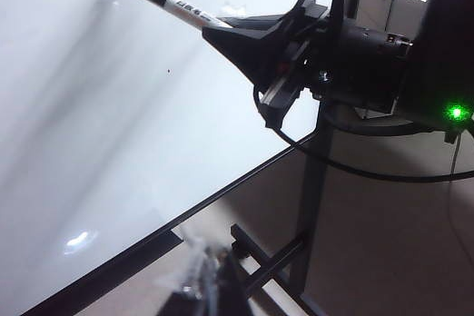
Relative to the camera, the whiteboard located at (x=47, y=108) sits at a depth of 37 centimetres.
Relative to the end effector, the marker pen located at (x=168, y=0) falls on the left.
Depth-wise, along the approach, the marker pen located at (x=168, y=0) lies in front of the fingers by 26 centimetres.
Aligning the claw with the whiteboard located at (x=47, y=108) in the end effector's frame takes 18 centimetres left and 11 centimetres down.
